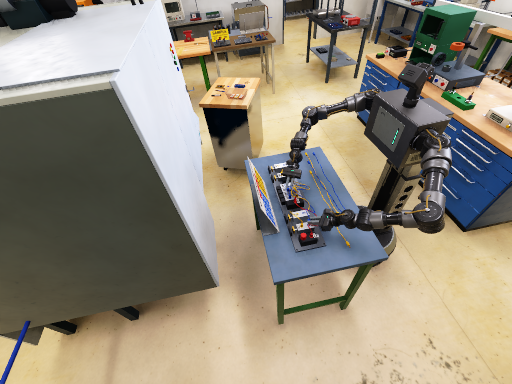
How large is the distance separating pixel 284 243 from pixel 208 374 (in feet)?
3.781

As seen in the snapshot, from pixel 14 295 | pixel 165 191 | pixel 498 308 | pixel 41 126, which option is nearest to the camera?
pixel 41 126

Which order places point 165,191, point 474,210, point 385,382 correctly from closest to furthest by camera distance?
point 165,191 < point 385,382 < point 474,210

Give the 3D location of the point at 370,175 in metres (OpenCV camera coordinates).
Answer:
(1.348, -0.194, 2.815)

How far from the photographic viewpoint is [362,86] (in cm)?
326.0

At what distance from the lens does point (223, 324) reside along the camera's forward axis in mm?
1866

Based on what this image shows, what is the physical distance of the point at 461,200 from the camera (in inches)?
83.54

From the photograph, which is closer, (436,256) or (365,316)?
(365,316)

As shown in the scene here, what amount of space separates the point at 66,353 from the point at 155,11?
241.7cm

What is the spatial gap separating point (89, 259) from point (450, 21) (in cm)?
342.1

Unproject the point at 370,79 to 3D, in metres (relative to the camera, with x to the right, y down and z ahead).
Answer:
(1.465, -1.440, 3.061)

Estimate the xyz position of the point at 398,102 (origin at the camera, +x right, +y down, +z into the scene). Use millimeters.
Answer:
(750, -471, 1258)

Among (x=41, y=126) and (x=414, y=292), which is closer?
(x=41, y=126)

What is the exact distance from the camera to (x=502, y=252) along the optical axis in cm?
207.2

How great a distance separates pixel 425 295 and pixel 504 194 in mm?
965

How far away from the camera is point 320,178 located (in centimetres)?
162.4

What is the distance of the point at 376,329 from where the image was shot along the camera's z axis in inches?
69.33

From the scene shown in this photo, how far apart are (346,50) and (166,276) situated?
6237 millimetres

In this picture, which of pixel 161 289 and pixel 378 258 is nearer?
pixel 378 258

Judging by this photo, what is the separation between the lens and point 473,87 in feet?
7.446

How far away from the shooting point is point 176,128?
1183 millimetres

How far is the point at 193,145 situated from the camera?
1.620 meters

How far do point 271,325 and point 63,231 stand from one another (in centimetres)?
152.6
